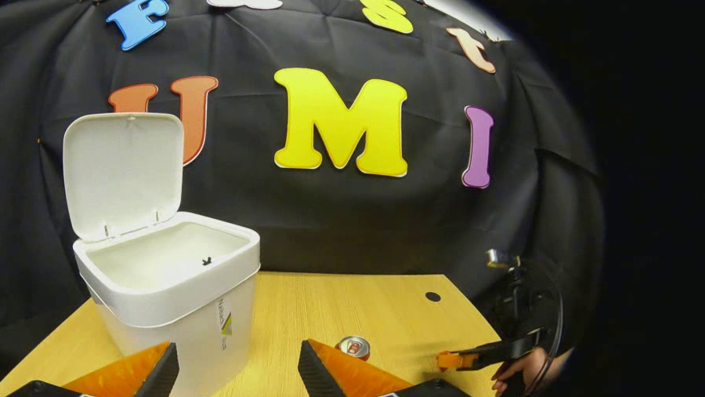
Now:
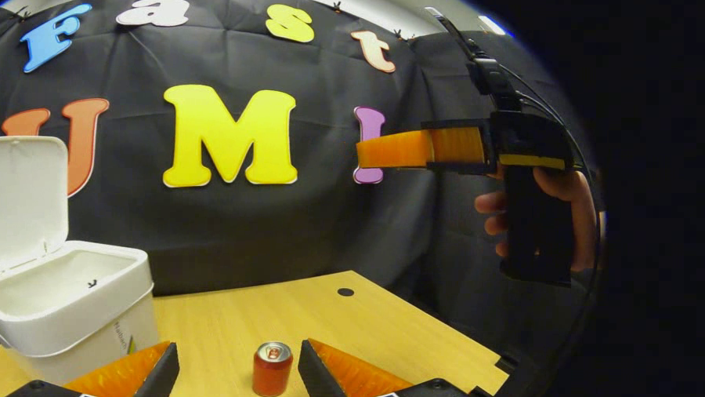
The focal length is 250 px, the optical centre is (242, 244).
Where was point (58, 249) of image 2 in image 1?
[169, 219]
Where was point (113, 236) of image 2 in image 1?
[222, 209]
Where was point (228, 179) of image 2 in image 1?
[339, 165]
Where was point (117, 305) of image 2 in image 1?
[226, 284]
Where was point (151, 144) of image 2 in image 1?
[263, 124]
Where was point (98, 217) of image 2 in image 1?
[207, 190]
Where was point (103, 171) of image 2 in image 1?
[214, 146]
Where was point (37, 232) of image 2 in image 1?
[149, 203]
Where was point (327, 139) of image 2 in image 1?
[439, 135]
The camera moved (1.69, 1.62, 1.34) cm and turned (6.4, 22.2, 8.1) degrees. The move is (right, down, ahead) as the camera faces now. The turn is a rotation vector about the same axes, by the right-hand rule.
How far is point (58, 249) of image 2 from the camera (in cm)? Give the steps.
Same point in image 1: (169, 219)
Lens distortion: too large to triangulate
Estimated depth ~ 30.6 cm
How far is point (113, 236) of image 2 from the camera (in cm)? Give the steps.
Same point in image 1: (222, 209)
Lens distortion: too large to triangulate
Estimated depth ~ 54.2 cm
